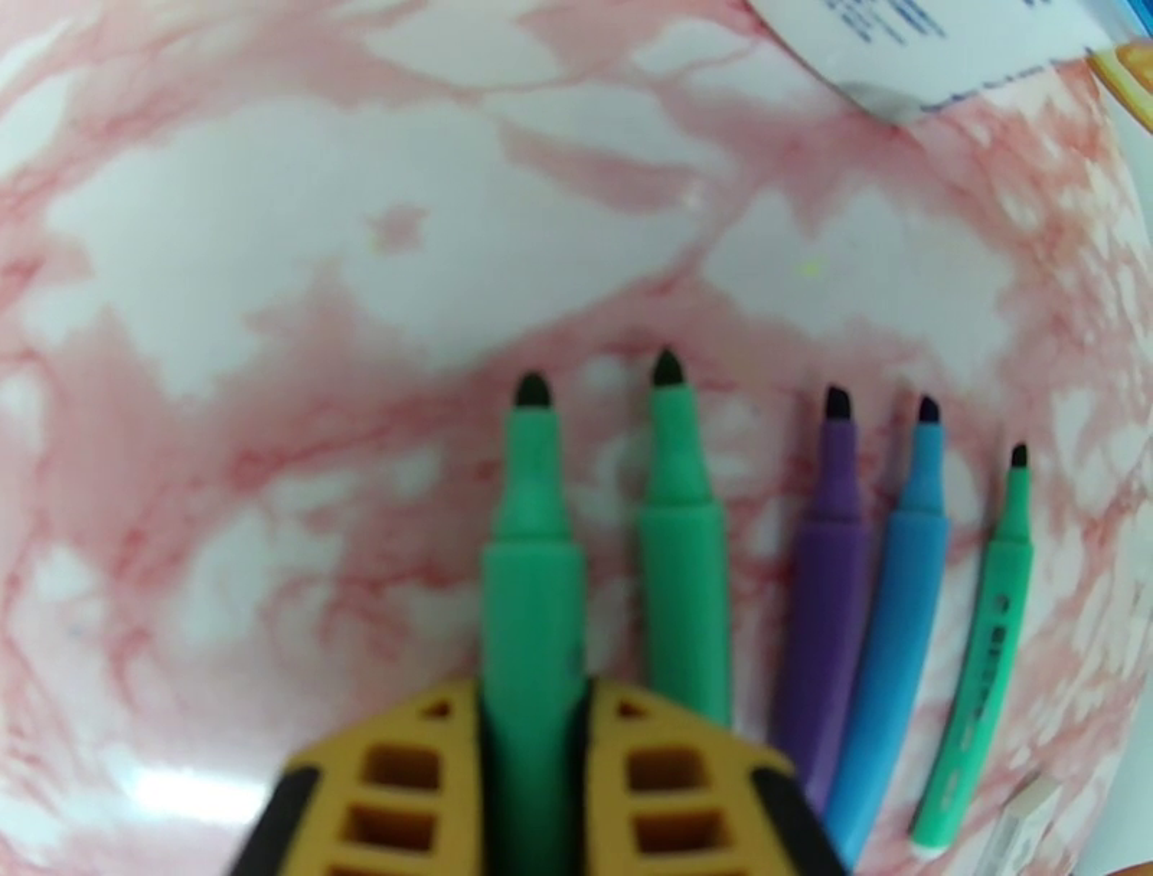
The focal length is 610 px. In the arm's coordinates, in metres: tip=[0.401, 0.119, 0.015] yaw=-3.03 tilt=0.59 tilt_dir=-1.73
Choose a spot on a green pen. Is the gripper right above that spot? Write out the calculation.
Green pen: at (531, 562)
Going straight down, the gripper lands at: (558, 714)
Error right in the image ≈ -0.007 m
Error up in the image ≈ 0.029 m
Image right, in the arm's axes = (cos(yaw), sin(yaw)) = (cos(-3.03), sin(-3.03)) = (-0.994, -0.111)
Image up, in the arm's axes = (-sin(yaw), cos(yaw)) = (0.111, -0.994)
Move = error right × image right + error up × image up = -0.007 × (-0.994, -0.111) + 0.029 × (0.111, -0.994) = (0.010, -0.028) m
Goal = tip + move = (0.401, 0.119) + (0.010, -0.028) = (0.411, 0.091) m
Length of the move = √(0.010² + (-0.028)²) = 0.030 m
Lined up (within 0.02 m)? 0.030 ≥ 0.02, so no
